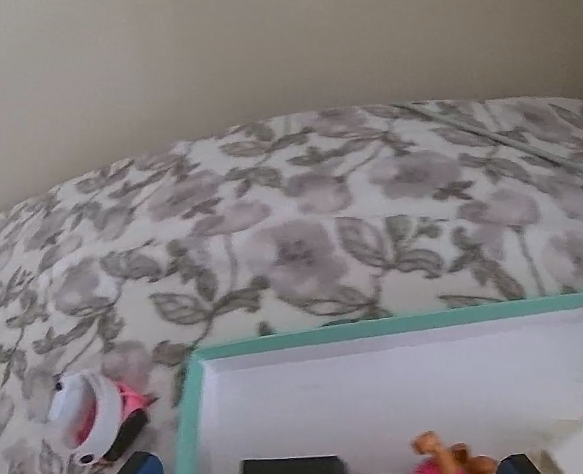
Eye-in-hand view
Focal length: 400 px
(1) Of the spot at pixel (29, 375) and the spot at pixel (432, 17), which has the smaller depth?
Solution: The spot at pixel (29, 375)
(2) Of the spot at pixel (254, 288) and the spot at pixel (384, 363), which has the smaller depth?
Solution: The spot at pixel (384, 363)
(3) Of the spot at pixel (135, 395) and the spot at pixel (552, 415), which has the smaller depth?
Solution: The spot at pixel (552, 415)
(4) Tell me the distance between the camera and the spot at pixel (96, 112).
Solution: 45.8 centimeters
